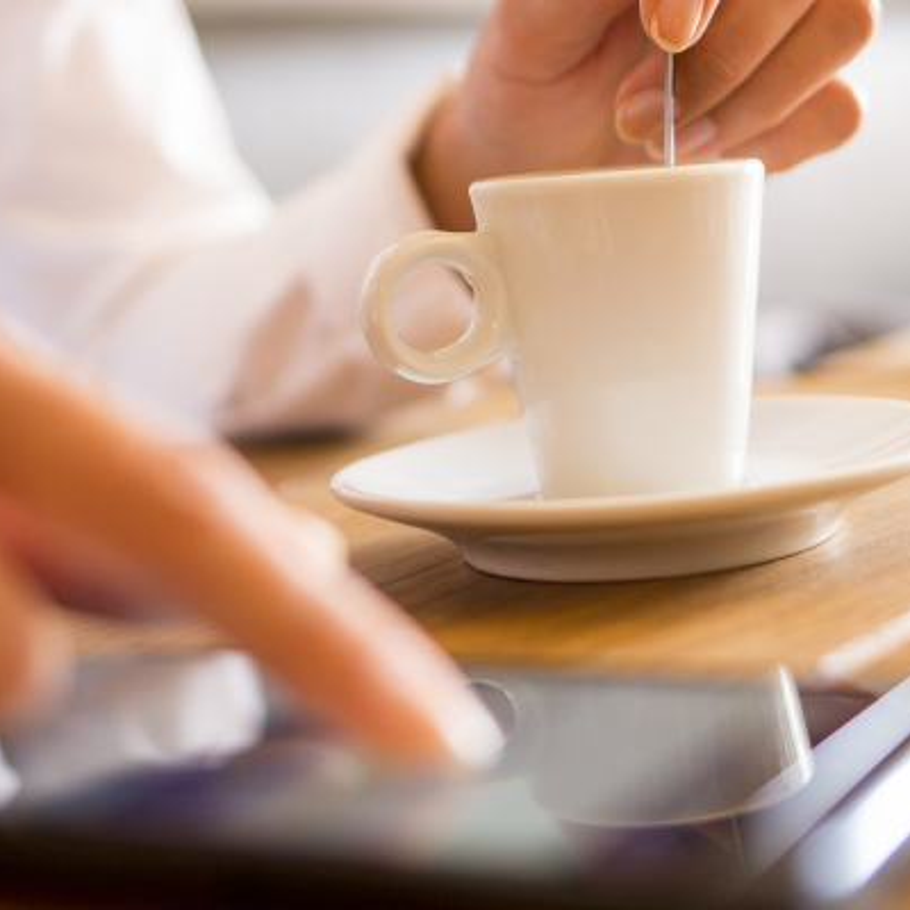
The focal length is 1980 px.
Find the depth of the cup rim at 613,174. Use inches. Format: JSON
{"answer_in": 15.8}
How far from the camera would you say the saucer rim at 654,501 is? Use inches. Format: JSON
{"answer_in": 14.2}
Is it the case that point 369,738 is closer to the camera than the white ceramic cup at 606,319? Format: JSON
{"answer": true}
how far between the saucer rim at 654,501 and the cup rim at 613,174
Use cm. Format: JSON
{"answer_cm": 7.7}
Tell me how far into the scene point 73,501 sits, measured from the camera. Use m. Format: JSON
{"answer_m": 0.274}
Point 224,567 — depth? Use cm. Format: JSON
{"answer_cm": 27.1}
